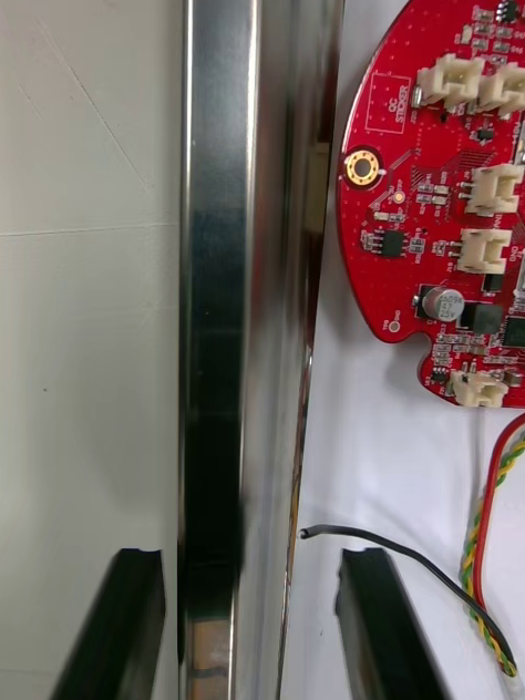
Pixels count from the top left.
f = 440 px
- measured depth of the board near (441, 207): 83 millimeters
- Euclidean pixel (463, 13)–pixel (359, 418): 82 millimeters
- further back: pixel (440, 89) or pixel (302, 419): pixel (302, 419)
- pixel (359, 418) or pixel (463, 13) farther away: pixel (359, 418)
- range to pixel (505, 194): 78 millimeters
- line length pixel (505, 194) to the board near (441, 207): 11 millimeters
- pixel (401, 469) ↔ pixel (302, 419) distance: 28 millimeters
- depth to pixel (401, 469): 109 millimeters
